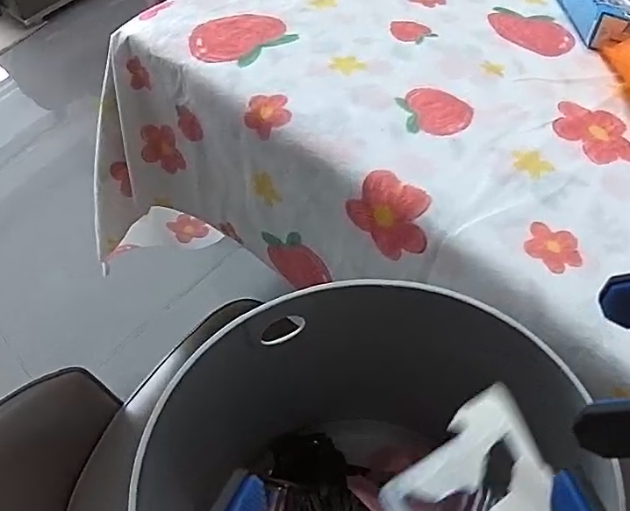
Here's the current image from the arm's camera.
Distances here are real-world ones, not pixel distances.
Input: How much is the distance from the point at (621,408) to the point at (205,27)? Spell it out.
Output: Forty-one centimetres.
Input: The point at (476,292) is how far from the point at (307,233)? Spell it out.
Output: Fourteen centimetres.
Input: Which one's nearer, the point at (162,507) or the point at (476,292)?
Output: The point at (162,507).
